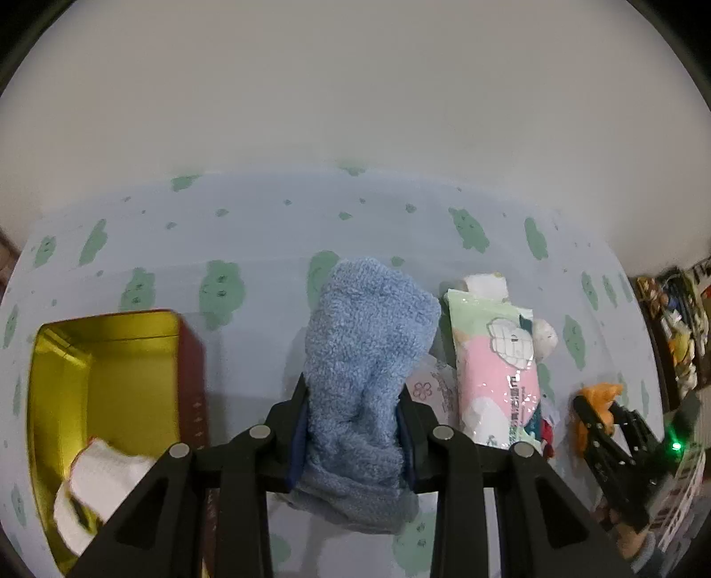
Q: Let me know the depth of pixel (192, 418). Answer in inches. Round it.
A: Roughly 6 in from the viewpoint.
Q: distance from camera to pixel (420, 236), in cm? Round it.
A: Somewhere near 28 cm.
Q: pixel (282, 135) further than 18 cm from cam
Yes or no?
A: yes
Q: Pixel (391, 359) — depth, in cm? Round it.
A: Estimated at 10 cm.
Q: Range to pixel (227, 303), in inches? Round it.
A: Looks like 8 in.
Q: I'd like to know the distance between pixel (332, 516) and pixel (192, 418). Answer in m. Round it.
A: Close to 0.11 m.
